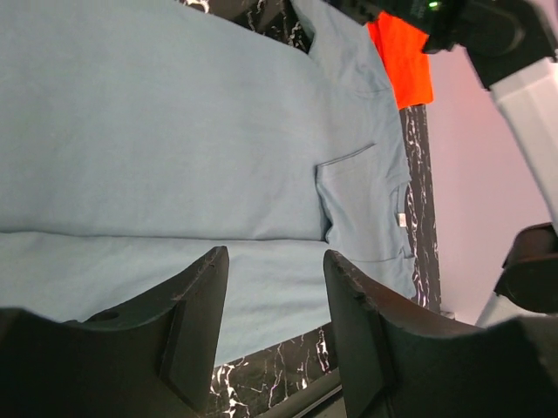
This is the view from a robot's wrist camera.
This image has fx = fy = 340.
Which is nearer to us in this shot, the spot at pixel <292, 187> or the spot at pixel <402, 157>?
the spot at pixel <292, 187>

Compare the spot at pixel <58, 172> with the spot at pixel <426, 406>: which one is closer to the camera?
the spot at pixel <426, 406>

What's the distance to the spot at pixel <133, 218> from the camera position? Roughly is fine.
293 mm

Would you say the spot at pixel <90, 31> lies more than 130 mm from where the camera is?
yes

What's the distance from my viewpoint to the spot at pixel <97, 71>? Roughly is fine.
281 mm

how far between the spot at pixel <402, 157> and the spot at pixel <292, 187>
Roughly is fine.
310 mm

